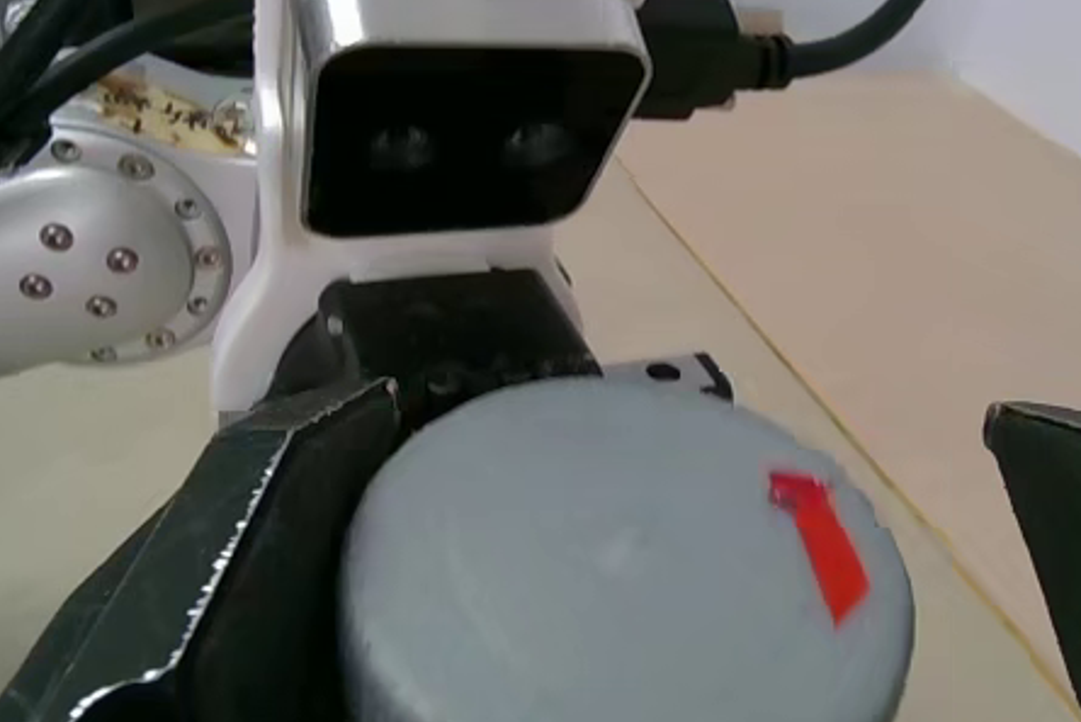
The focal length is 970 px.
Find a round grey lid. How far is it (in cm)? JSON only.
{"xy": [584, 618], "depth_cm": 7.5}
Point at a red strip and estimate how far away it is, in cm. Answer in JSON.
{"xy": [800, 492], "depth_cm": 8.9}
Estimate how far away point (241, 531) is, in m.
0.06
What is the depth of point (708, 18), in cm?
13.5
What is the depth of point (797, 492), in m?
0.09
